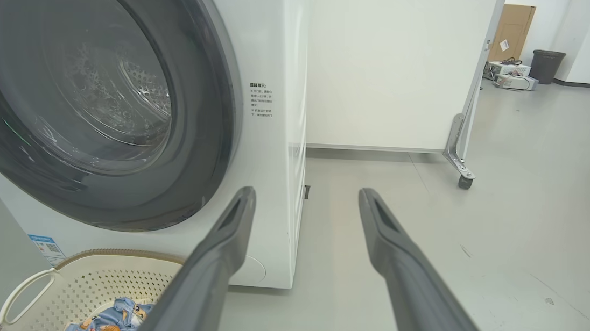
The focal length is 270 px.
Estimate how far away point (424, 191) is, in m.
0.90
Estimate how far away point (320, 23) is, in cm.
82.3
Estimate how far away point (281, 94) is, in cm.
33.5
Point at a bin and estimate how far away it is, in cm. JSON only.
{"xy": [547, 66], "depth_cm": 226.8}
